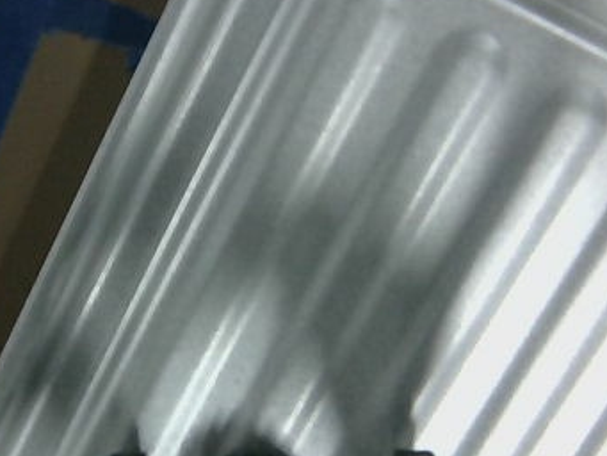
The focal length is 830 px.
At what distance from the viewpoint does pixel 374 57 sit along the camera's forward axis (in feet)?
0.46

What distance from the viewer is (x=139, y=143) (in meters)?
0.14

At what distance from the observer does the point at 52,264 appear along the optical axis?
14.4cm

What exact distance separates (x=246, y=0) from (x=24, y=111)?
43 mm

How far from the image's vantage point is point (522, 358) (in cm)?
15.8

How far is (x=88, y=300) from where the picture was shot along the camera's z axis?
0.478 ft

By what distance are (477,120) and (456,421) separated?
5.6 cm

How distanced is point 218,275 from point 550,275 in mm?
59

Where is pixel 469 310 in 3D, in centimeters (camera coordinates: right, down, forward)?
(3.0, 1.5, 15.4)

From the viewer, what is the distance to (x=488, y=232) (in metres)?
0.15

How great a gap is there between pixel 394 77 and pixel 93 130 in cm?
5.2

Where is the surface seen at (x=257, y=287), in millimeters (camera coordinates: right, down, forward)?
(-8, 11, 149)

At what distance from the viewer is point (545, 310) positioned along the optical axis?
0.511ft

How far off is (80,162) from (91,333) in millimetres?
31

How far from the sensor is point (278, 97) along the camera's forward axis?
0.14m

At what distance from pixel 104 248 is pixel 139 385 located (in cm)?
2.7

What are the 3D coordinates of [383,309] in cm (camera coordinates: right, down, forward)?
(1.4, 1.5, 15.3)

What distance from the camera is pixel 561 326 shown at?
6.17 inches
